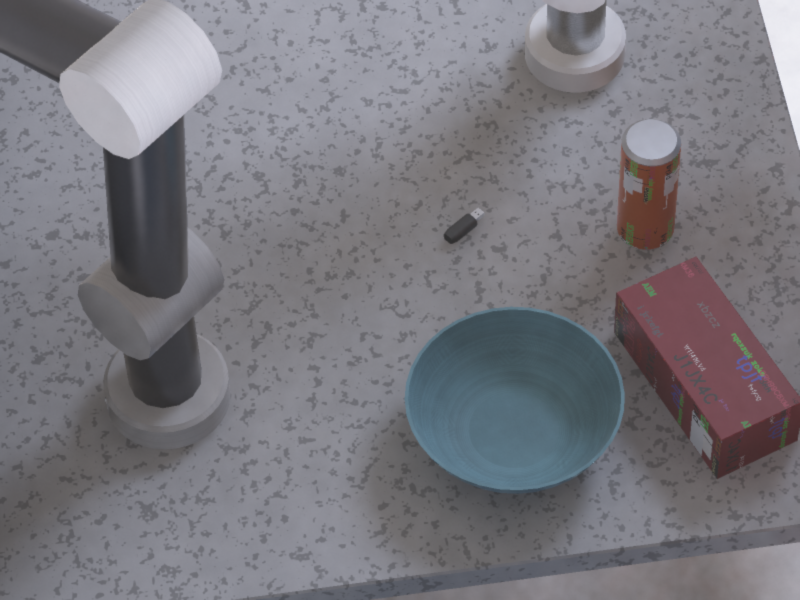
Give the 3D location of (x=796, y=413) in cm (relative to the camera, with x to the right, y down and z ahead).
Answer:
(34.3, 9.8, 261.2)

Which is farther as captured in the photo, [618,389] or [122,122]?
[618,389]

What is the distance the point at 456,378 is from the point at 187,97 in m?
0.497

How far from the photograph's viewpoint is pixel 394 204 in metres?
2.815

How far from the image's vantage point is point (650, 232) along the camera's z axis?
275.1 cm

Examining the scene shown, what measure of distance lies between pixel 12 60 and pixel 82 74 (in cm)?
68.8

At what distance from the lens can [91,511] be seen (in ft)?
8.628

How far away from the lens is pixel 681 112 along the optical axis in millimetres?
2870

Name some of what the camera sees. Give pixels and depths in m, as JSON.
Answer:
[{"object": "can", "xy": [648, 184], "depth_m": 2.692}, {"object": "bowl", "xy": [514, 399], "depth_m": 2.681}]

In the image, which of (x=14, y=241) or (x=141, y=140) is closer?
(x=141, y=140)

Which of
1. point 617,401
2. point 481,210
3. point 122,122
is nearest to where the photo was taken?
point 122,122

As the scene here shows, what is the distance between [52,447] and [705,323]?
1.921 ft

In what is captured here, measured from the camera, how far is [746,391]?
8.561ft

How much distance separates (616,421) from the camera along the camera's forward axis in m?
2.606

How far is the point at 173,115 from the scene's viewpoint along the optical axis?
2286mm

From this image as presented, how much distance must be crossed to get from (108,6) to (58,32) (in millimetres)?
648

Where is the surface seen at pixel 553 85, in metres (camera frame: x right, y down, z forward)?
(0.146, -0.205, 2.882)

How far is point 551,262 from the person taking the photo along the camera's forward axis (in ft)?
9.095
